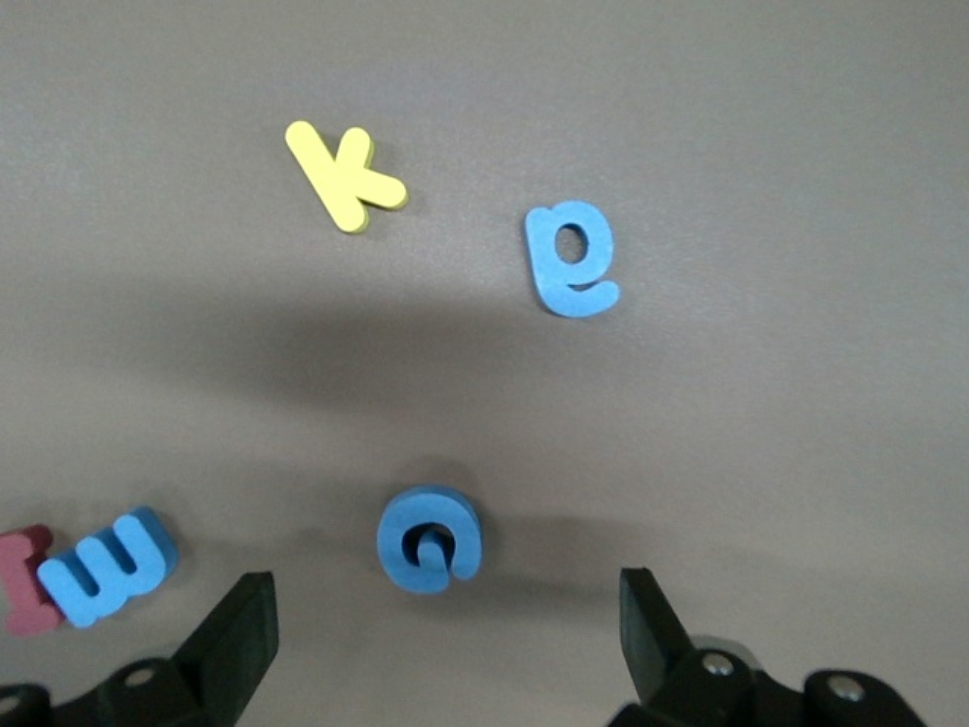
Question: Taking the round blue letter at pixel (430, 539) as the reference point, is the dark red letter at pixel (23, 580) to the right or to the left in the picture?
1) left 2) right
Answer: 1) left

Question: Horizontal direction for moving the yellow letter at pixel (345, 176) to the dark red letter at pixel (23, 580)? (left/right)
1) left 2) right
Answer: 1) left

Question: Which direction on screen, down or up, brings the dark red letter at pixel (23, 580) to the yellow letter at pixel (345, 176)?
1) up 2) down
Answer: 1) up

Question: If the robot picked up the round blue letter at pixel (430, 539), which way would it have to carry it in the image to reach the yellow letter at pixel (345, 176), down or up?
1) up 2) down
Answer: 1) up

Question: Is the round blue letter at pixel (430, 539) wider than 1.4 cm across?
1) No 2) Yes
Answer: 2) Yes

